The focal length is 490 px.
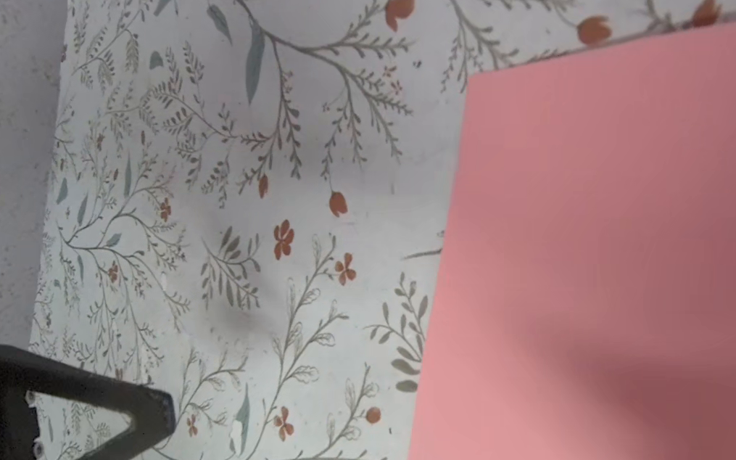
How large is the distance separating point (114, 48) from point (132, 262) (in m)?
0.163

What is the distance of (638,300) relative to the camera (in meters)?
0.119

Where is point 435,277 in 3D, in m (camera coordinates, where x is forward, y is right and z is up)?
(0.168, 0.024, -0.016)

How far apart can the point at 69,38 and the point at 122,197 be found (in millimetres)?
210

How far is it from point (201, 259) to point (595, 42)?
8.87 inches

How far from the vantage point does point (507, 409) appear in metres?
0.141

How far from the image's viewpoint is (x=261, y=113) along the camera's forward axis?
0.256 metres

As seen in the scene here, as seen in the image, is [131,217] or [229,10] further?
[131,217]

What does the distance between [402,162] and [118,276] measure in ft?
0.894

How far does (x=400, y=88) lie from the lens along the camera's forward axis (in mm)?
190

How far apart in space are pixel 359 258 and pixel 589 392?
0.328 ft

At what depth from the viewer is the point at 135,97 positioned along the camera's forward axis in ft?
1.226

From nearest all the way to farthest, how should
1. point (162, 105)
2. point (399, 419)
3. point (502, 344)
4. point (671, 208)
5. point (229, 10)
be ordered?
1. point (671, 208)
2. point (502, 344)
3. point (399, 419)
4. point (229, 10)
5. point (162, 105)

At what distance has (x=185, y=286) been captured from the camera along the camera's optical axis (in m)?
0.296

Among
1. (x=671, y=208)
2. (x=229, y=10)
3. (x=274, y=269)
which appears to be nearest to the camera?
(x=671, y=208)

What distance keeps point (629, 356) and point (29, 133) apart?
2.051ft

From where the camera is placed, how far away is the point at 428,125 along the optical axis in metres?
0.178

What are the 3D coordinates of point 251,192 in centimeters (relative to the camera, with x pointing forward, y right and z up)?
(25.6, -5.8, 1.6)

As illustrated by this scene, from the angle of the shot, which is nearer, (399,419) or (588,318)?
(588,318)

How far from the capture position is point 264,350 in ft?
0.769

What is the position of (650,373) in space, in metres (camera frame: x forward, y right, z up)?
(0.114, 0.071, -0.034)

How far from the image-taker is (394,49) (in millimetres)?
195

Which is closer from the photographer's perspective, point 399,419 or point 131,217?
point 399,419
